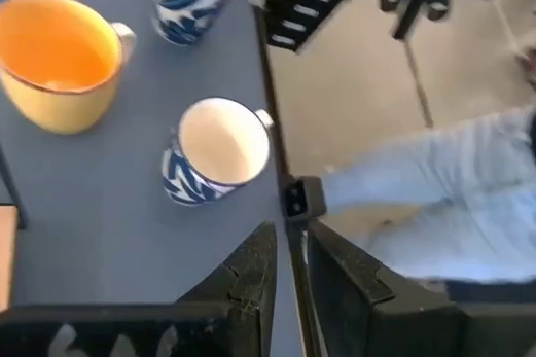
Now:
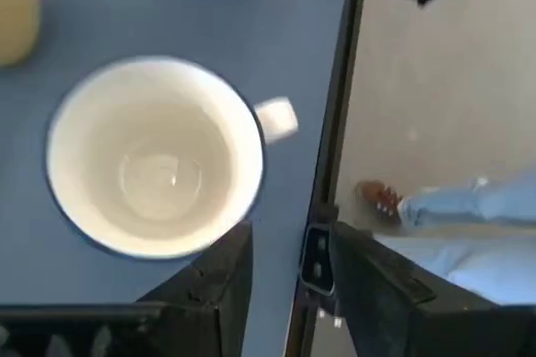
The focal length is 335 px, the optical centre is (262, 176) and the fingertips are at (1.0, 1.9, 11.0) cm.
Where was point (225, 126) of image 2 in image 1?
[241, 135]
